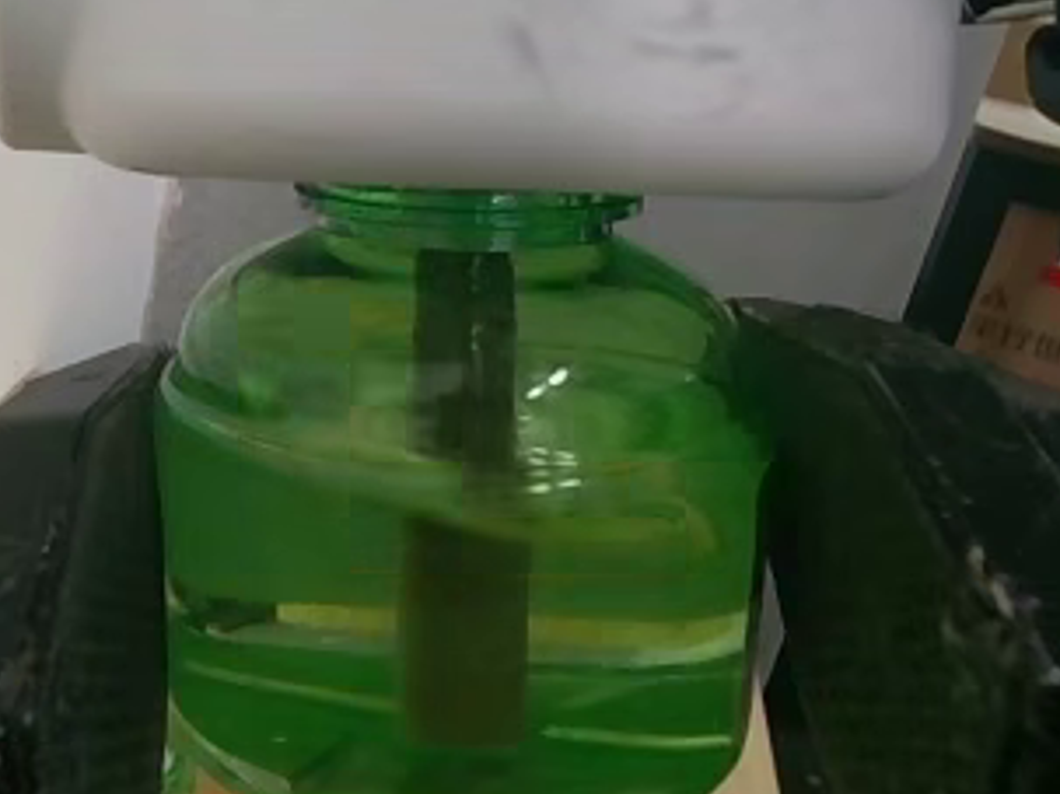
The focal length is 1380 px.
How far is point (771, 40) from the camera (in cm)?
6.9
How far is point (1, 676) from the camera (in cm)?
6.5
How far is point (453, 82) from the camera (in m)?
0.067
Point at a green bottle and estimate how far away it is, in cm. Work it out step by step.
Position in the image: (407, 676)
Opposite edges: (166, 522), (753, 522)
Size in the image = 753 - 166 = 587 px
True size: about 3.6 cm
Depth = focal length * true size / size in the image = 1380 * 3.6 / 587 = 8.5 cm
